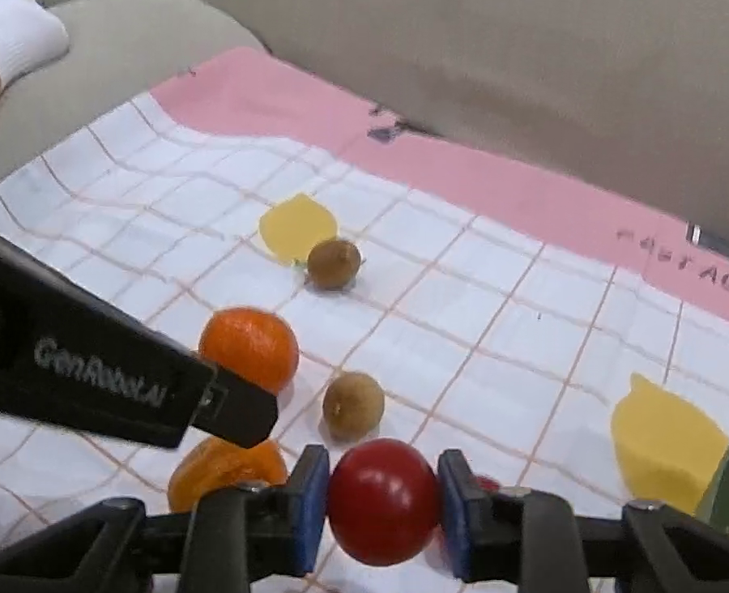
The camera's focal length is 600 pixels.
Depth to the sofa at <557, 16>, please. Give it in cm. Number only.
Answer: 44.7
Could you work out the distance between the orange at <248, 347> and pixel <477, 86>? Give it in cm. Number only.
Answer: 35.2
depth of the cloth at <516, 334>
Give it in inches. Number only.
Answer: 11.9
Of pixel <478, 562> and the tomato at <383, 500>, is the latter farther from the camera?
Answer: yes
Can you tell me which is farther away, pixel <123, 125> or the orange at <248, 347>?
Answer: pixel <123, 125>
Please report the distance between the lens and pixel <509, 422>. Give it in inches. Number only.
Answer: 10.2
